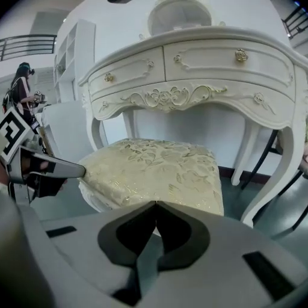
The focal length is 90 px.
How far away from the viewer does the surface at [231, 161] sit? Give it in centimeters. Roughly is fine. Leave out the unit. 61
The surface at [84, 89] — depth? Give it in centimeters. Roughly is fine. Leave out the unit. 36
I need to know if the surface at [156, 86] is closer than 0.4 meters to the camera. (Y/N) Y
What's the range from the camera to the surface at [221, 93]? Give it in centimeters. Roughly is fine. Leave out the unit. 17
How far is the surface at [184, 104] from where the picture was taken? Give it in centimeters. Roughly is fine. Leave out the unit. 23
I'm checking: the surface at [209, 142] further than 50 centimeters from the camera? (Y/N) Y
